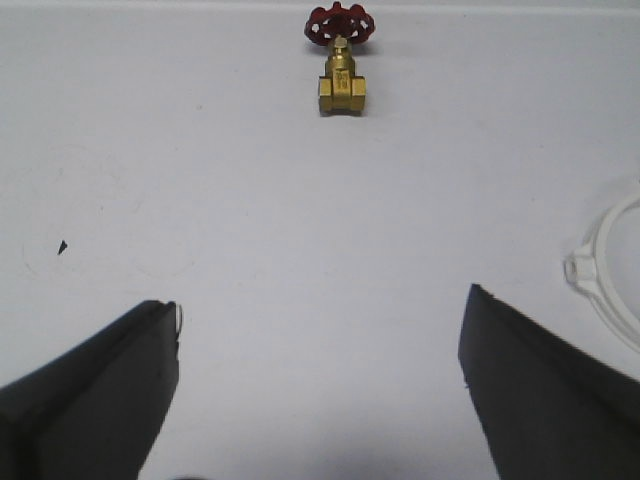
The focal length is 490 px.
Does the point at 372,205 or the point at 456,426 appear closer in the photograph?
the point at 456,426

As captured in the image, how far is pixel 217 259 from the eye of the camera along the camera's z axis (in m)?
0.32

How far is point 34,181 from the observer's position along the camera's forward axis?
341mm

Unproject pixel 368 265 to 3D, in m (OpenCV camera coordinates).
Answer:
(0.032, 0.032, 0.325)

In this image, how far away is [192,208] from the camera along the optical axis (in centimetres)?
33.7

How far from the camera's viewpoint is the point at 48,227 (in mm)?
328

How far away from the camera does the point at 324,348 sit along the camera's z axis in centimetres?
30.3

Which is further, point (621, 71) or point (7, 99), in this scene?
point (621, 71)

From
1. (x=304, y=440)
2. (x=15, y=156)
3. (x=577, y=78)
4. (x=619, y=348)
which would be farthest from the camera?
(x=577, y=78)

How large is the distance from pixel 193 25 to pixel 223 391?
0.28m

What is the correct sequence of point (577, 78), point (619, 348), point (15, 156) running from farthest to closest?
point (577, 78) → point (15, 156) → point (619, 348)

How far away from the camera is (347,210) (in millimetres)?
341

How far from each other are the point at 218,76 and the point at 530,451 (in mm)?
351

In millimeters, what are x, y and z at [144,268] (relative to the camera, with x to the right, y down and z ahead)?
(-114, 33, 319)

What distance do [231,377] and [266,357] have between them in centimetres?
2.3

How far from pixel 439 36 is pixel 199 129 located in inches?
8.22

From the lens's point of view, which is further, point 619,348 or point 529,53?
point 529,53

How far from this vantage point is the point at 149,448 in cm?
9.8

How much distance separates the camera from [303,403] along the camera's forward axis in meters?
0.29

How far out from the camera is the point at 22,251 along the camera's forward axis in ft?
1.05

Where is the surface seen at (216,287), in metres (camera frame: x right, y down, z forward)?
(-0.067, 0.045, 0.316)

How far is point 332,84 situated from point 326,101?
0.042 feet

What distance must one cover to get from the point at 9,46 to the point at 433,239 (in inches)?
14.02
